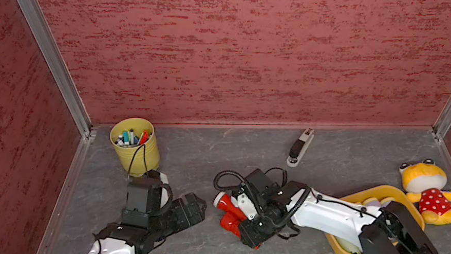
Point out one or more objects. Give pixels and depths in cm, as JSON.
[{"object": "black beige stapler", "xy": [299, 148], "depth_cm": 111.7}]
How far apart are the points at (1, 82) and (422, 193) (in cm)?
108.3
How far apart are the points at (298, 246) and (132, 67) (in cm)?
69.5
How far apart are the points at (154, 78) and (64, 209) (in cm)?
45.7
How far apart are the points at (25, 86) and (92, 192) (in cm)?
32.7
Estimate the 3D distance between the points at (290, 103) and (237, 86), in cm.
18.0
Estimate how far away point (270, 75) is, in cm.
110.6
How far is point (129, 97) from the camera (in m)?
1.175
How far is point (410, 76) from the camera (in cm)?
111.2
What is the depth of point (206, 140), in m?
1.198
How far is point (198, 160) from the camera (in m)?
1.142
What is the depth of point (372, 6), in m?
0.938
